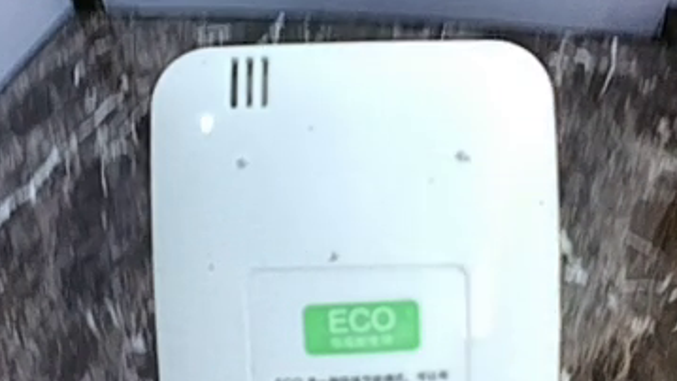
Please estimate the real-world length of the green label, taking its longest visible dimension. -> Probably 15 millimeters.
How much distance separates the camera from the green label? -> Around 80 millimeters.
